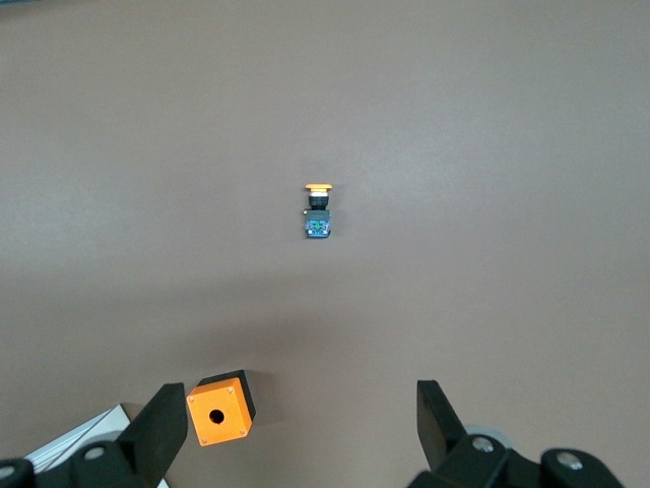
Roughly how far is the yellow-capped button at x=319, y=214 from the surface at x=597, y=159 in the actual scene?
41.9 cm.
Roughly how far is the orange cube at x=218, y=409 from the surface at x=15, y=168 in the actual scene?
48.7 cm.
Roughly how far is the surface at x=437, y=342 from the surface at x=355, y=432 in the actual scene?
19.4 cm.
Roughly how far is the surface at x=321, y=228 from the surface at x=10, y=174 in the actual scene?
49.5 cm.
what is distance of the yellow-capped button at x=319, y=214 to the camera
56.9 cm.
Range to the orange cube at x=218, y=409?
56.0 cm.
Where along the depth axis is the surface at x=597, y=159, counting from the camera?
57.5 cm.
